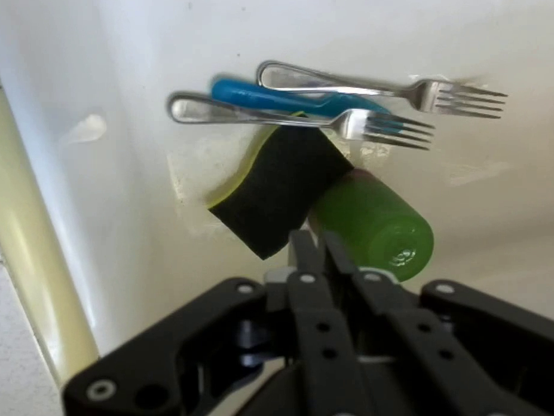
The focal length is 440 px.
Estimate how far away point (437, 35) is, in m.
0.365
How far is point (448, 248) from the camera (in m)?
0.440
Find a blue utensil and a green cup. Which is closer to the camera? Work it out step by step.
Blue utensil: pixel (290, 102), depth: about 36.5 cm
Green cup: pixel (374, 217), depth: about 31.4 cm
Depths: 31.4 < 36.5
Answer: green cup
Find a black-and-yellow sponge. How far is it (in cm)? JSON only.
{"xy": [284, 188], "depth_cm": 39.1}
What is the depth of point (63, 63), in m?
0.247
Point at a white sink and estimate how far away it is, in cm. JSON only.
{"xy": [129, 235], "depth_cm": 31.1}
